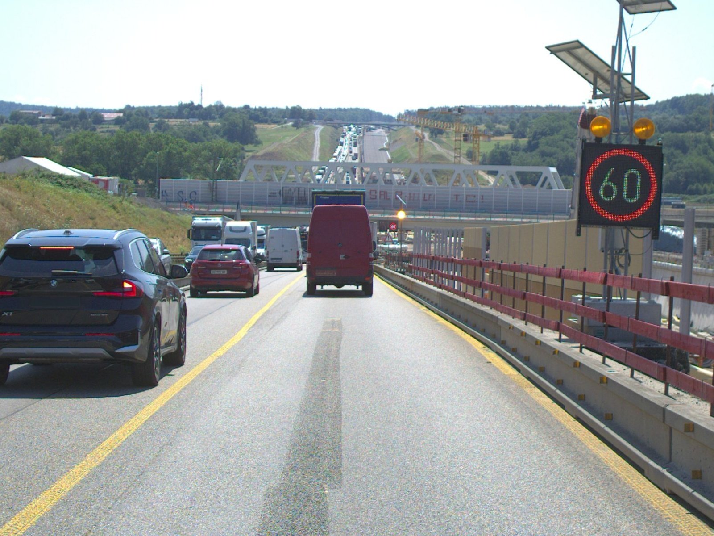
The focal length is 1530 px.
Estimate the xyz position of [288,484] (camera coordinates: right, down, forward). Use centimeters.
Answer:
(-43, 134, 950)

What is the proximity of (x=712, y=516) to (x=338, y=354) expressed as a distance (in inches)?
485

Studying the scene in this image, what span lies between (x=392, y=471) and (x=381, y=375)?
7353 mm

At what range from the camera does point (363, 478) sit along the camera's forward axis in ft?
32.2

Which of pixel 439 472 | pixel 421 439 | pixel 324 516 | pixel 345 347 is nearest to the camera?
pixel 324 516

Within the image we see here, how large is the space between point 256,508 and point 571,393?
6.26m

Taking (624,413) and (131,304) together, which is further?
(131,304)

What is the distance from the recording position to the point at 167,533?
7920 mm

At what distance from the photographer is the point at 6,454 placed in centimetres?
1069

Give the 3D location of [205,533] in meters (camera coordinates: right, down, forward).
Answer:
(-0.79, 1.37, 7.98)

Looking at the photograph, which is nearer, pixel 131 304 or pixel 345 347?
pixel 131 304

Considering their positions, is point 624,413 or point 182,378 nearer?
point 624,413

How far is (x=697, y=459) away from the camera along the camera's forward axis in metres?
9.14

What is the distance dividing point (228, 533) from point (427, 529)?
3.43 ft

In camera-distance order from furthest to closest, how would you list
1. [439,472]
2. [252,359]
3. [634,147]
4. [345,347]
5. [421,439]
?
[634,147] > [345,347] > [252,359] > [421,439] > [439,472]

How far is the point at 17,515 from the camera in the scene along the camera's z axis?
27.3 feet

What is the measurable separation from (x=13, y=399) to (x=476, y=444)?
506 cm

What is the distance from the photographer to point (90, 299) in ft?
47.7

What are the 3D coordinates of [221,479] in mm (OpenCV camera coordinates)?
(-868, 1341, 9756)

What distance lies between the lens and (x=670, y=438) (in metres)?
9.98

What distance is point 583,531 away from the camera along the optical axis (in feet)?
26.6

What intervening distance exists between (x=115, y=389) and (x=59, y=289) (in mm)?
1401

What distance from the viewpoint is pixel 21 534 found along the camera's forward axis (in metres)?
7.85
